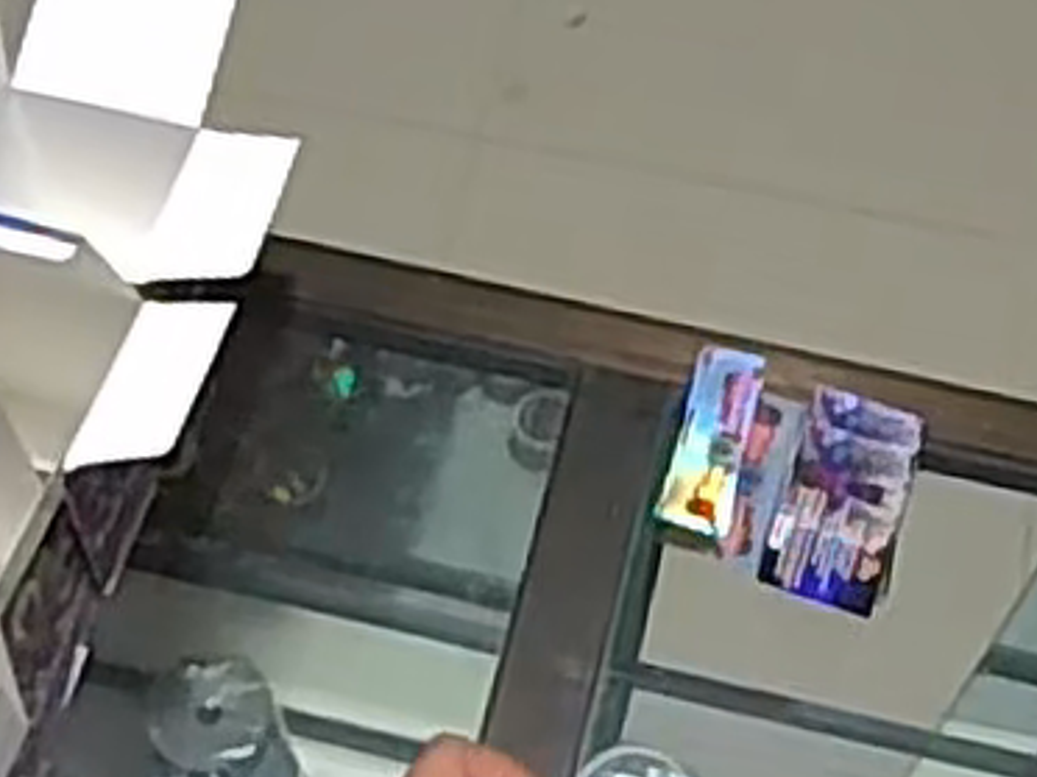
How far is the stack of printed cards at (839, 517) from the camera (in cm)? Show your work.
Edges: (876, 401), (807, 601)
True size ≈ 7.8 cm
Size in the image = √((876 - 807)² + (601 - 401)²) = 212 px
Focal length ≈ 1810 px
Distance = focal length × true size / size in the image = 1810 × 7.8 / 212 = 66.6 cm
